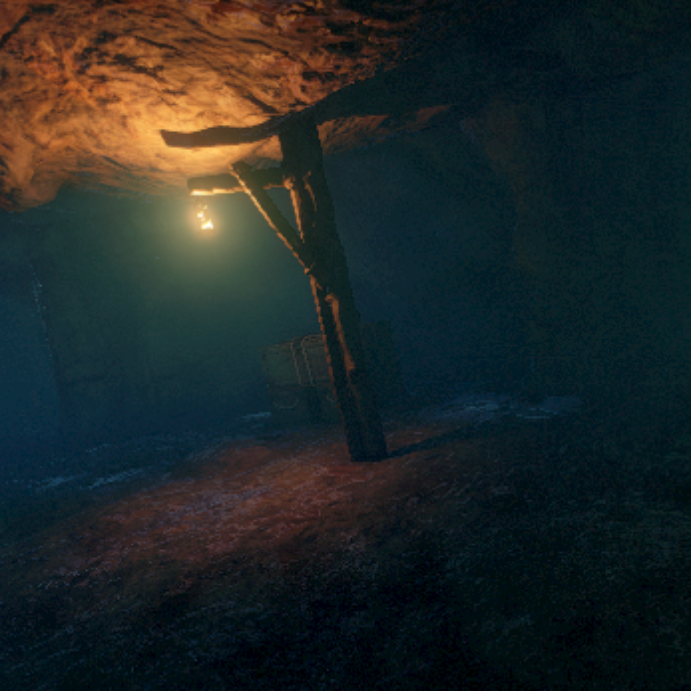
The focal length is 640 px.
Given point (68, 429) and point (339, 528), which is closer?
point (339, 528)

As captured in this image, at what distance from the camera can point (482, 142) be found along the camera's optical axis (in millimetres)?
11100

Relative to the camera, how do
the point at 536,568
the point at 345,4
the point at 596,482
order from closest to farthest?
1. the point at 536,568
2. the point at 345,4
3. the point at 596,482

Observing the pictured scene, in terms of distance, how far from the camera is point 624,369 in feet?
33.0

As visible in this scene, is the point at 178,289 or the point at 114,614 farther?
the point at 178,289

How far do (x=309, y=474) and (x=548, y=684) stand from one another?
19.1 feet

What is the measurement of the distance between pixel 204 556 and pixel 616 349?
7298mm

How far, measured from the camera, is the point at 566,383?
10.4 metres

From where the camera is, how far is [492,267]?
13.8 meters

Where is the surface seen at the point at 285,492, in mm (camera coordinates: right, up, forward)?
(-760, -1986, 8455)

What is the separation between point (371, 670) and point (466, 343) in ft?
35.4

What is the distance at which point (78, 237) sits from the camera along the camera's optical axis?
1590 centimetres

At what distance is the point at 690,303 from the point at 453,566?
8712 millimetres

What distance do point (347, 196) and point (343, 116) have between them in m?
5.63

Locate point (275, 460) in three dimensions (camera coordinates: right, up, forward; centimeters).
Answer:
(-110, -193, 1052)

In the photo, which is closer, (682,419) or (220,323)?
(682,419)

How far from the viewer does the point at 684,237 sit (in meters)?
11.3

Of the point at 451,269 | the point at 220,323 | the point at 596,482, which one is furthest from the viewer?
the point at 220,323

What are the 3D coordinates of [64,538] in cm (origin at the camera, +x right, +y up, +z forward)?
(-349, -248, 834)

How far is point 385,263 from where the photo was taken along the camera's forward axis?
1559cm

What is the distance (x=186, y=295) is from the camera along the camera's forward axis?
1730cm

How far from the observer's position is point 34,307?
19.0 metres

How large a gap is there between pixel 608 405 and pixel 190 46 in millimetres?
7081
